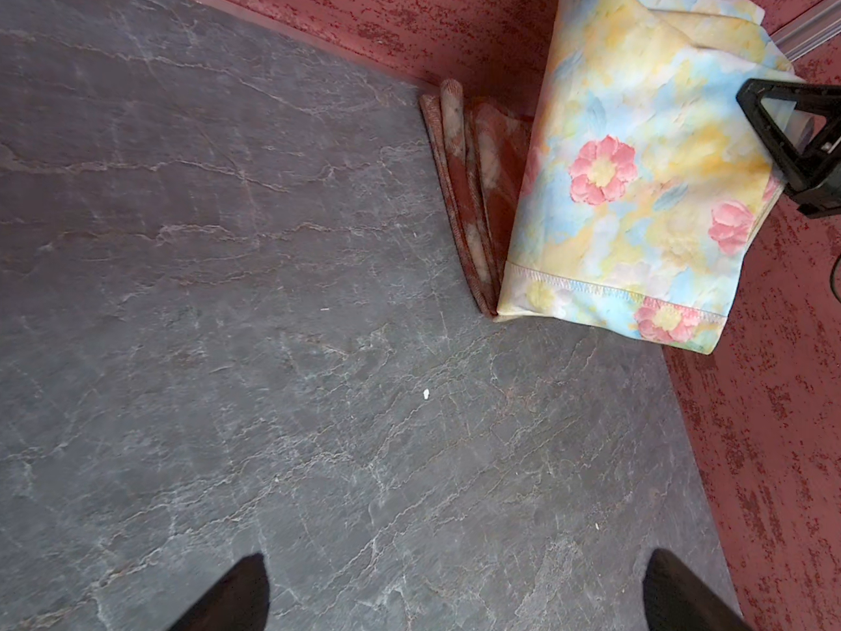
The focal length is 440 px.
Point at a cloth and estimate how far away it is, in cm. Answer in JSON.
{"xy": [653, 186], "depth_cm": 33.6}
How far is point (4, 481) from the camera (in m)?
0.185
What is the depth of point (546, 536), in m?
0.389
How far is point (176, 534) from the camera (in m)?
0.218
